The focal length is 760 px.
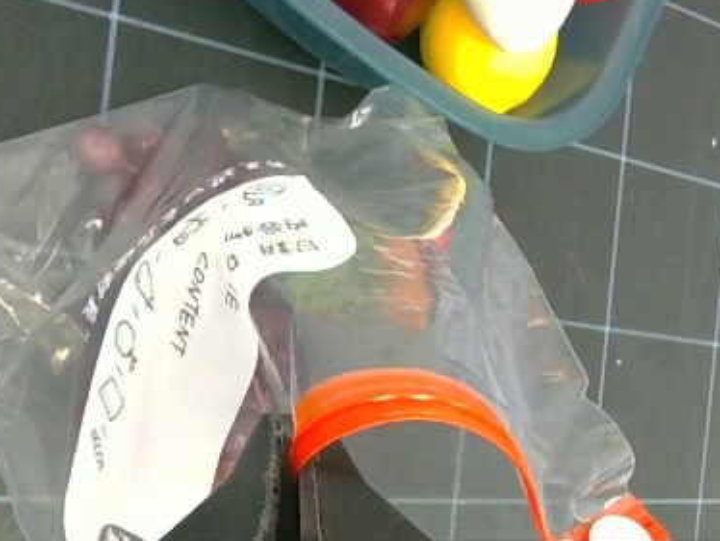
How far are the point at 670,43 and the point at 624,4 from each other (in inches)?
5.45

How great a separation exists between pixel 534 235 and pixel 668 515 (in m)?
0.216

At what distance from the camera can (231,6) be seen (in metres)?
0.370

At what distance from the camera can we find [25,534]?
0.306 m

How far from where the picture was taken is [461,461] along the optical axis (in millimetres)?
421

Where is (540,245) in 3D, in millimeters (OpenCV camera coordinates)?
(105, -14, 457)

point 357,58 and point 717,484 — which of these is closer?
point 357,58

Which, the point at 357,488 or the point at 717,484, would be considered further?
the point at 717,484

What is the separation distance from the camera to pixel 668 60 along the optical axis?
518mm

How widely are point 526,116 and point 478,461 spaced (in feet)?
0.618

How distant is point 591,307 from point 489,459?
0.117m

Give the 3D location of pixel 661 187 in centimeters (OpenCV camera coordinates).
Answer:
(19.5, -5.3, 51.0)

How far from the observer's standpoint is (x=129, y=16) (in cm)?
34.6

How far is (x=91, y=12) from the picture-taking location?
1.106 feet

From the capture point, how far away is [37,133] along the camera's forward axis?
322mm

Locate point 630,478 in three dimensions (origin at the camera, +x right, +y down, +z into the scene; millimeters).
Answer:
(174, 134, 485)

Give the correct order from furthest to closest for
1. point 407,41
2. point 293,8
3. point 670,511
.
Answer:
point 670,511 > point 407,41 > point 293,8

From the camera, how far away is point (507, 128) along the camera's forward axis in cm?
35.1

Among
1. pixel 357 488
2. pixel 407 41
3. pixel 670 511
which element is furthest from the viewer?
pixel 670 511

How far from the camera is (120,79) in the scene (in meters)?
0.341

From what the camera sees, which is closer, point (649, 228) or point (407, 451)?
point (407, 451)

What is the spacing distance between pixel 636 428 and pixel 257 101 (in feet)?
1.035

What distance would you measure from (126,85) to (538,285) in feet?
0.832
